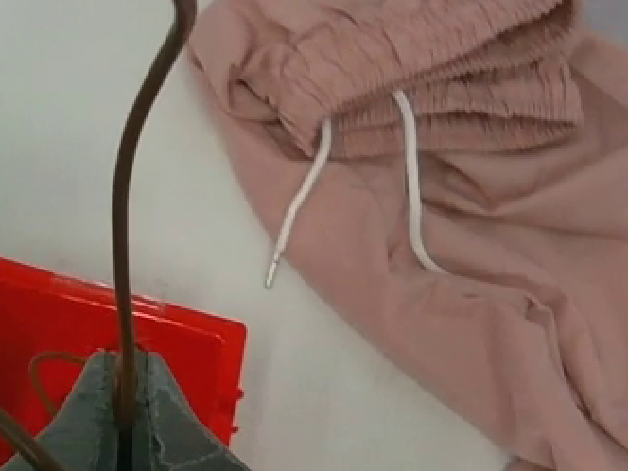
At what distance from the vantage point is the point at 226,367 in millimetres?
320

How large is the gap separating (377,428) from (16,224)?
206 millimetres

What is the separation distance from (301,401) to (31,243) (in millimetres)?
155

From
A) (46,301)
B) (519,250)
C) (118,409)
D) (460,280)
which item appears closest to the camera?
(118,409)

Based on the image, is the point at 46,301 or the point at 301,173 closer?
the point at 46,301

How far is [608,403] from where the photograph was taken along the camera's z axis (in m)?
0.441

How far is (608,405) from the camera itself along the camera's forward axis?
441 mm

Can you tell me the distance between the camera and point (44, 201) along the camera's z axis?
1.299 feet

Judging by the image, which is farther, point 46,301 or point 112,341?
point 112,341

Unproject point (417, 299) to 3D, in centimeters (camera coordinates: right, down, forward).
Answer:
(4.7, 3.2, 41.8)

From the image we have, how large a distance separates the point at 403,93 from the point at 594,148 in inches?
4.36

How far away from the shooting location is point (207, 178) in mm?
435

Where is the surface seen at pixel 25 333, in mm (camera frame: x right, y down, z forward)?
(-123, 42, 331)

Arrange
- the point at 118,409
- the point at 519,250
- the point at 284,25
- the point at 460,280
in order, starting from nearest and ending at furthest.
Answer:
the point at 118,409 < the point at 284,25 < the point at 460,280 < the point at 519,250

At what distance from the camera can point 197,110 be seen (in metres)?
0.448

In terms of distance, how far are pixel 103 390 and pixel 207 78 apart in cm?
32.4

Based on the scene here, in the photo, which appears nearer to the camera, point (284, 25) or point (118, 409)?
point (118, 409)

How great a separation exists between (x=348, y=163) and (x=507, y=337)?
4.51 inches

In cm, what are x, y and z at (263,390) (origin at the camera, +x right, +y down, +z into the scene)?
(-2.6, 7.6, 40.2)

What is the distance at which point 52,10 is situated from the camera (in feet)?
1.439

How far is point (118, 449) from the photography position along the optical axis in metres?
0.094

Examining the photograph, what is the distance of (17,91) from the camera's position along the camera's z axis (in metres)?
0.413

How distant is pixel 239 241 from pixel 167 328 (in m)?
0.115
